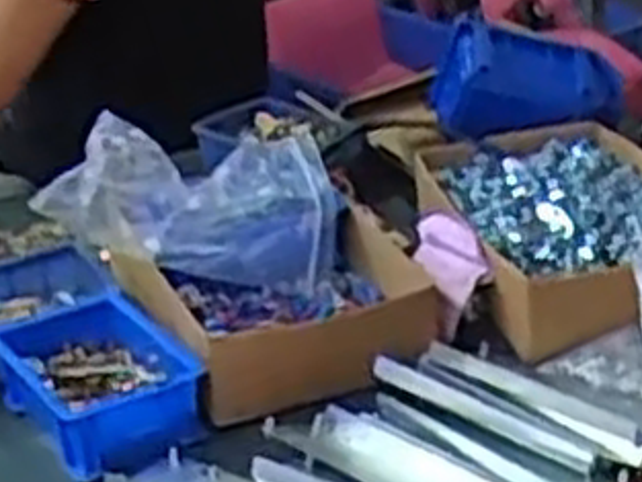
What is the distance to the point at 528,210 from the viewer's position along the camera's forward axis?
1.12m

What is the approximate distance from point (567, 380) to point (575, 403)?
0.03 meters

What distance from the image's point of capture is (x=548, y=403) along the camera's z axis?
0.97m

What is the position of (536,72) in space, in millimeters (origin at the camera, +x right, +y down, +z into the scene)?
(189, -148, 1269)

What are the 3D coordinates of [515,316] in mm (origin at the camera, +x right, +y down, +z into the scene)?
(139, 54, 1035)

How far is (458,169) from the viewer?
3.990ft

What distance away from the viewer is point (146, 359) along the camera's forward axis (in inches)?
41.56

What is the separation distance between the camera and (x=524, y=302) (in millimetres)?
1037

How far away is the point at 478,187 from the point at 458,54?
0.433ft

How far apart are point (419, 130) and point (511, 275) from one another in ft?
1.02

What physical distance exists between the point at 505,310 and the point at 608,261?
91mm

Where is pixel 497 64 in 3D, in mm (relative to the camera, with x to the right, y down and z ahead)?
(151, -151, 1246)

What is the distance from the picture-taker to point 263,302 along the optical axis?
1.12m

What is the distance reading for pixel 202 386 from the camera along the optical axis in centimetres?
99.4

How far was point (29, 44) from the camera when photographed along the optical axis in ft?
4.93

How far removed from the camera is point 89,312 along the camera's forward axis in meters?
1.07
